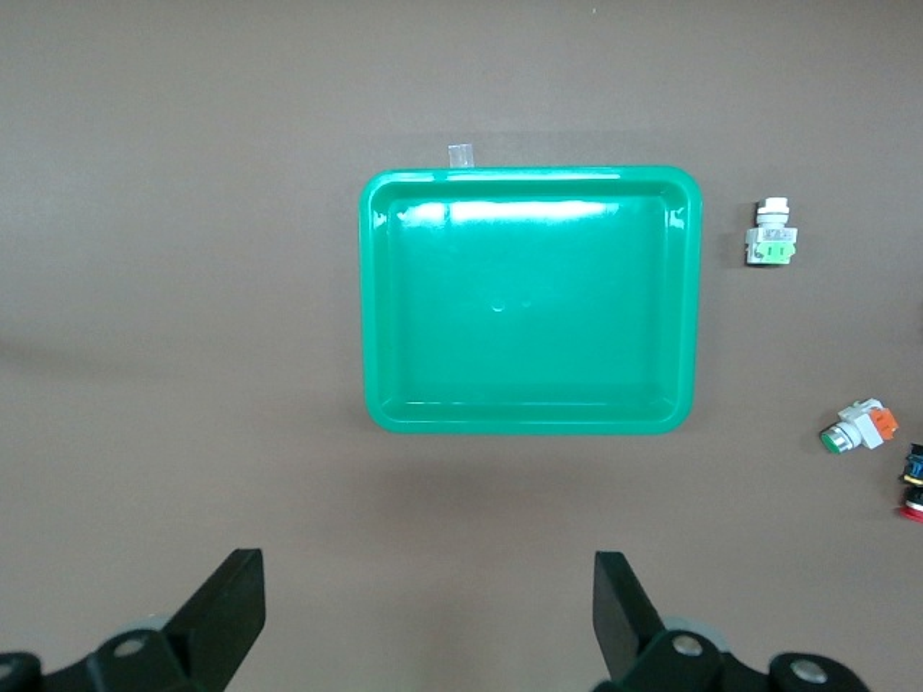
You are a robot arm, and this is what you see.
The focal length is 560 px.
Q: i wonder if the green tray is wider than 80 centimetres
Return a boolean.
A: False
